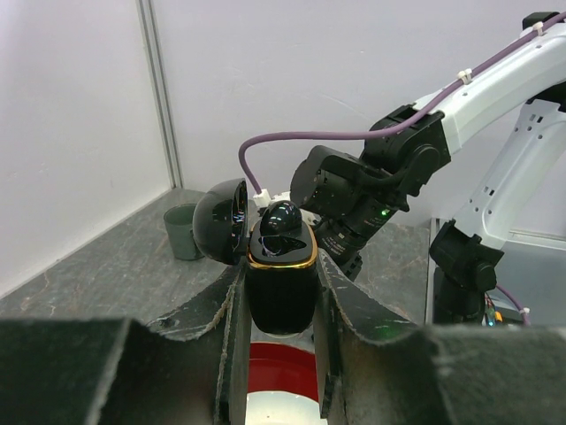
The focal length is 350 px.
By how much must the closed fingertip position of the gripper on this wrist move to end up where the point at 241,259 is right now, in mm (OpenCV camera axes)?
(-15, -2, -26)

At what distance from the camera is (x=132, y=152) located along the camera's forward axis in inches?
34.70

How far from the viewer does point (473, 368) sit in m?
0.031

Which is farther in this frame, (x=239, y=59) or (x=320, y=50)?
(x=239, y=59)

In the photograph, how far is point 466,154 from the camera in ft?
2.439

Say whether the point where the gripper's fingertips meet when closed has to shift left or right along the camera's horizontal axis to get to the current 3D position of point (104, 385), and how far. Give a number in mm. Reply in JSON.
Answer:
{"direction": "left", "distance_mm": 16}

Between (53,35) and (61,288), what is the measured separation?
476 millimetres

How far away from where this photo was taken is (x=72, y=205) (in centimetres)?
74.7

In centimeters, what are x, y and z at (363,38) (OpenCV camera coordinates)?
(15.6, -35.9, 70.4)

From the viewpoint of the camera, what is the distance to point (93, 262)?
0.695 meters

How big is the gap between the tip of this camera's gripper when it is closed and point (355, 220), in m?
0.254

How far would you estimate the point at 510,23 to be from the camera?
0.613 metres

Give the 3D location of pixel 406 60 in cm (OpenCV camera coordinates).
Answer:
(24.0, -31.0, 69.6)

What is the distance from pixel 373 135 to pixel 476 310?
336 mm

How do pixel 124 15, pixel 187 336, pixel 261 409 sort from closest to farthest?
1. pixel 187 336
2. pixel 261 409
3. pixel 124 15

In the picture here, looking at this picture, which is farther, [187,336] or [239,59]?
[239,59]

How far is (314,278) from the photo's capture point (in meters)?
0.111

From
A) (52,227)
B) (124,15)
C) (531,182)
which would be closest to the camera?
(531,182)

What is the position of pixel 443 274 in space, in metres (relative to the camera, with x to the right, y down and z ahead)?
(0.270, 0.106, 0.598)

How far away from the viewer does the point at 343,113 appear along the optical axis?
78.7 cm

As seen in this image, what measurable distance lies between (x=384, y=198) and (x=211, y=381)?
1.116 ft

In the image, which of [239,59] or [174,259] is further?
[239,59]

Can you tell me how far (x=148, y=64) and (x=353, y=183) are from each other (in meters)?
0.757

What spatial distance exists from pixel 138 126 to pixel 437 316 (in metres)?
0.809

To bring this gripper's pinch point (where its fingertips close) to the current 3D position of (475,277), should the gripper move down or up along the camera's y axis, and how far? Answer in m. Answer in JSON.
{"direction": "down", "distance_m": 0.069}

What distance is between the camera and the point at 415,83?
2.326 feet

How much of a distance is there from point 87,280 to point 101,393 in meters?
0.722
